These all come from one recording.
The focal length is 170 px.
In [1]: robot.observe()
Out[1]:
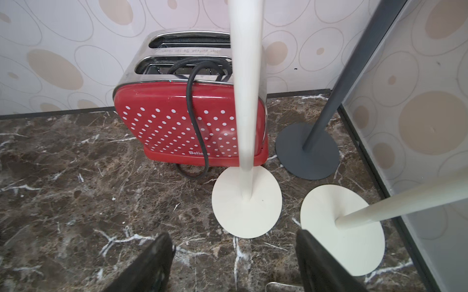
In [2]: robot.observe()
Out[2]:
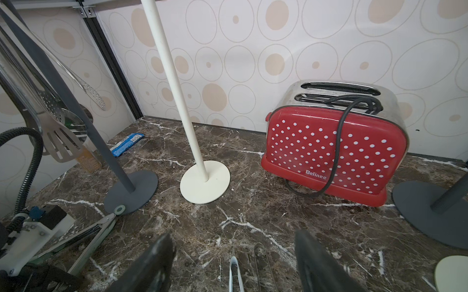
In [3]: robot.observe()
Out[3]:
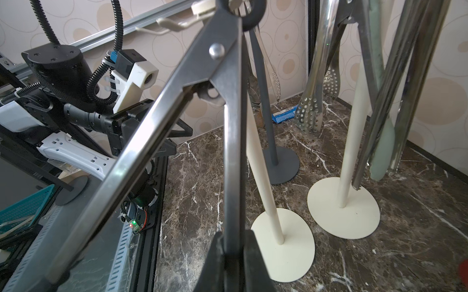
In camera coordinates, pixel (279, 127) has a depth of 25 inches.
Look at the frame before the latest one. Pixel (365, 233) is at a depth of 13 inches.
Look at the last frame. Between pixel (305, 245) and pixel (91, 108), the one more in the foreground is pixel (91, 108).
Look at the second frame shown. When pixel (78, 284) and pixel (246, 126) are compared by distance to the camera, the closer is pixel (78, 284).
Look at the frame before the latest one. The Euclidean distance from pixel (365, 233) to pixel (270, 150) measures 9 inches.
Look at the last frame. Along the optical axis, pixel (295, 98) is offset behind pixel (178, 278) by 14 inches.
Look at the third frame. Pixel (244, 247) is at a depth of 3 inches.
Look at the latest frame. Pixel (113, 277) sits 16 inches from the camera.
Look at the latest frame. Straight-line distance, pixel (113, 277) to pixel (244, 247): 21 inches.
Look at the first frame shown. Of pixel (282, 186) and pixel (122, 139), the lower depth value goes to pixel (282, 186).
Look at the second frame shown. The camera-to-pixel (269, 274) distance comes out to 11 inches.
